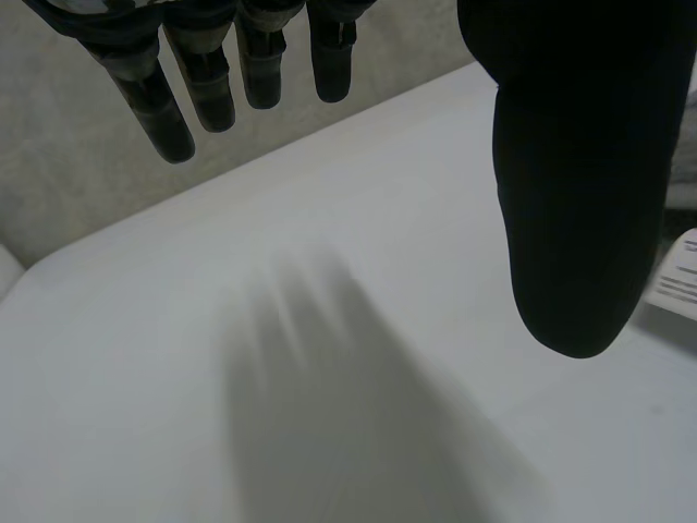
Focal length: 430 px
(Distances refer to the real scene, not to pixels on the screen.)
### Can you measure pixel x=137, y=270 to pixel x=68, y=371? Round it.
Estimated: 14 cm.

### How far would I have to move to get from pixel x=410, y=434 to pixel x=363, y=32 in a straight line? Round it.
The distance is about 57 cm.

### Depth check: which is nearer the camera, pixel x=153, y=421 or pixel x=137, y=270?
Pixel x=153, y=421 is nearer.

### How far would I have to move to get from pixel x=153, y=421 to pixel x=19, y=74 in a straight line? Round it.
Just about 49 cm.

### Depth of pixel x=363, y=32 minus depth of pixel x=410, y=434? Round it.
Roughly 41 cm farther from the camera.

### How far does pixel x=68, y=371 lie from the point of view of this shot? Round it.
It's about 32 cm away.

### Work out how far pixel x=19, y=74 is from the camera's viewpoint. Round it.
Approximately 50 cm.

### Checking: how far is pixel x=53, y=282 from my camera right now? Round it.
The depth is 49 cm.

